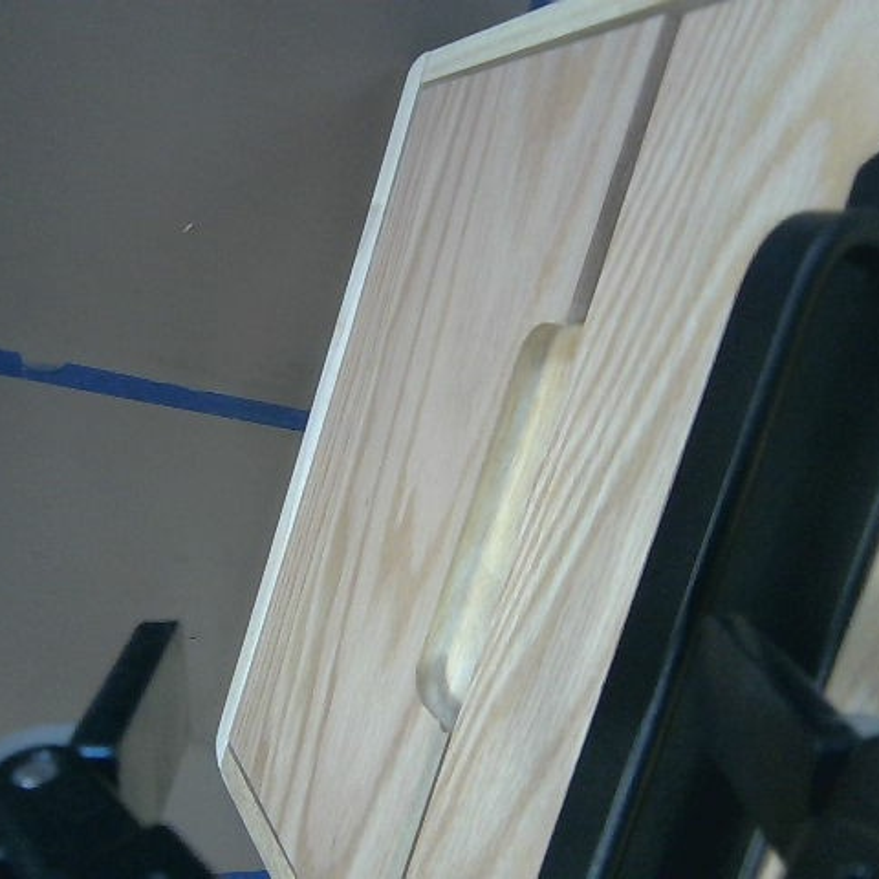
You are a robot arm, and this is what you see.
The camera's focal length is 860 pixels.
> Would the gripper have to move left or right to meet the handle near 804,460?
From what I can see, right.
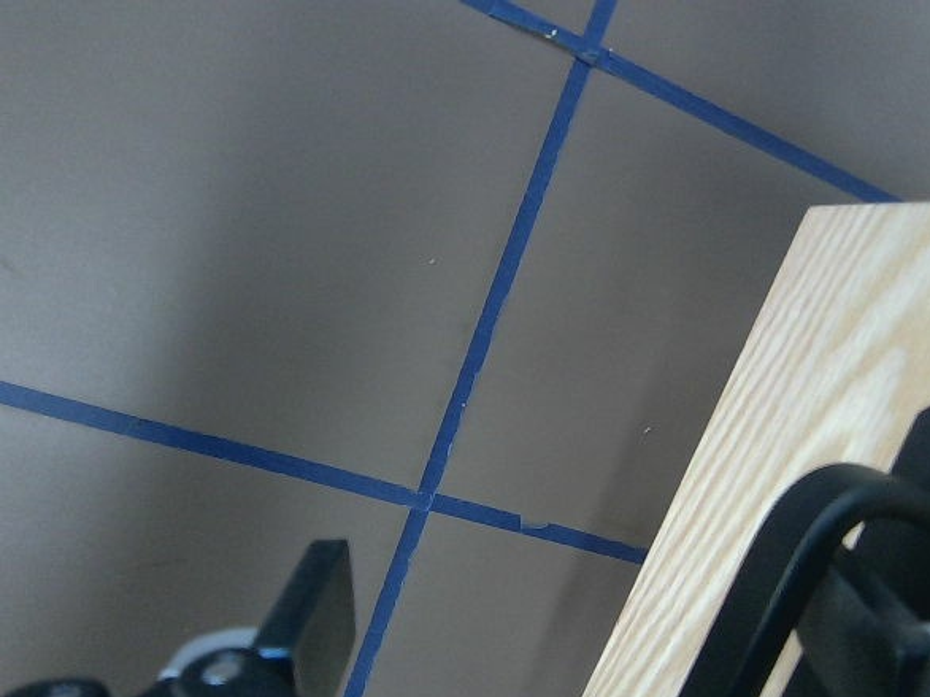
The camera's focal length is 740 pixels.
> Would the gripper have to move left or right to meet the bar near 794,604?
From what I can see, right.
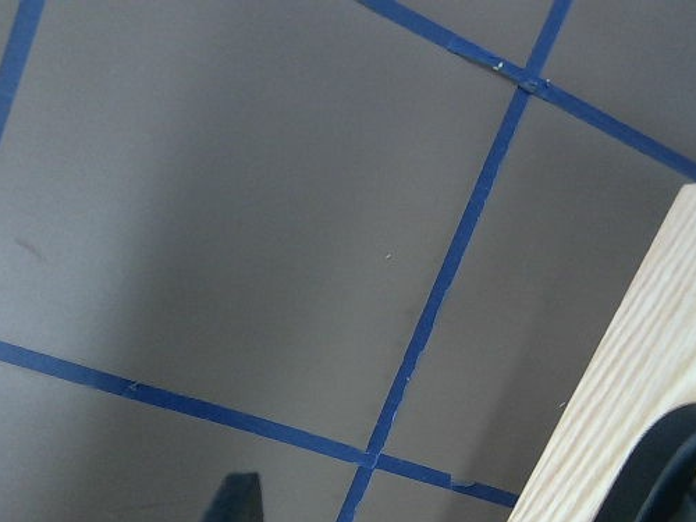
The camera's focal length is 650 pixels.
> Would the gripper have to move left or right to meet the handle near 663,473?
From what I can see, right.
